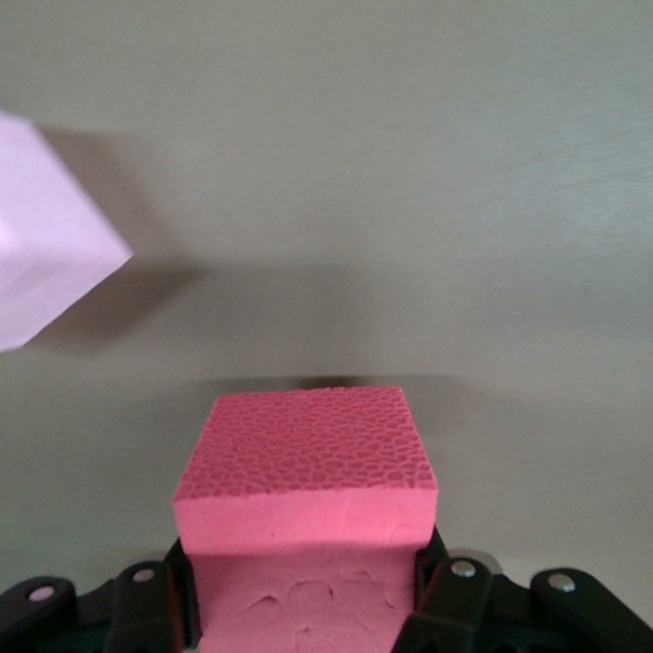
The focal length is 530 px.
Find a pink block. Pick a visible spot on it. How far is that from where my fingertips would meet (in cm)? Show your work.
Where the fingertips would meet: pixel (314, 520), depth ≈ 16.4 cm
Pink block: pixel (305, 502), depth ≈ 12.1 cm
Ahead = object depth − fingertip depth = 12.1 − 16.4 = -4.3 cm
Right of the fingertips ≈ 0.1 cm
Down from the fingertips ≈ -2.0 cm
Straight-line distance = √(ahead² + right² + down²) = √((-4.3)² + 0.1² + (-2.0)²) = 4.7 cm
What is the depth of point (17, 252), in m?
0.143
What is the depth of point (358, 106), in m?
0.188
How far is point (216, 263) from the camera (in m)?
0.200
